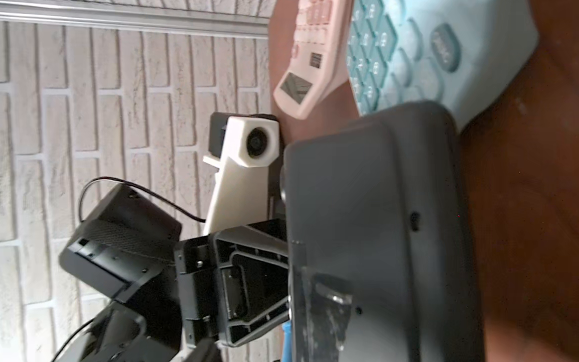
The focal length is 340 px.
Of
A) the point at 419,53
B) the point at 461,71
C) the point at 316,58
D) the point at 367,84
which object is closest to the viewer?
the point at 461,71

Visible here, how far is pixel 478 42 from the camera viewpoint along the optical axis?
0.09 m

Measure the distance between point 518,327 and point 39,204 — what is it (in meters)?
0.83

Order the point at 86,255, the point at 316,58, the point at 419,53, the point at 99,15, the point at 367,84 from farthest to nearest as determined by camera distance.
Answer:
1. the point at 99,15
2. the point at 86,255
3. the point at 316,58
4. the point at 367,84
5. the point at 419,53

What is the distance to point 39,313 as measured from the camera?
735mm

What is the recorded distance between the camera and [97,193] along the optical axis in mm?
745

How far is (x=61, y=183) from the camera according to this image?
73.4 centimetres

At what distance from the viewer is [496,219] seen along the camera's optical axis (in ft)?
0.41

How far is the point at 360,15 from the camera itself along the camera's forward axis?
0.18 m

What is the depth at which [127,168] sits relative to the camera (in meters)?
0.75

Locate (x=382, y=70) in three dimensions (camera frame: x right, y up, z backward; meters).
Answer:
(0.045, 0.049, -0.154)

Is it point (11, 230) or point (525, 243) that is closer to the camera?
point (525, 243)

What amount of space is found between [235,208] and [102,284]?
0.478ft

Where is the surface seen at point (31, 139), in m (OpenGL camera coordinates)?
(-0.492, 0.077, -0.723)

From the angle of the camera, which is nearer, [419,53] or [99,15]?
[419,53]

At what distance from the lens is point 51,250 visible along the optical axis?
2.414ft

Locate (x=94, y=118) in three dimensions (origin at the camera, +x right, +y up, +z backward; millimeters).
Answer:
(-387, 121, -739)

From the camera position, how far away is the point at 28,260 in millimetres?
729

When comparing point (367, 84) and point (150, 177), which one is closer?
point (367, 84)

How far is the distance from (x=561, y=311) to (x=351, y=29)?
0.17 meters

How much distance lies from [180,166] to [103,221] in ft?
1.58

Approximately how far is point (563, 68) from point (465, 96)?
3.0cm

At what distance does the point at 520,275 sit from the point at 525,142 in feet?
0.15
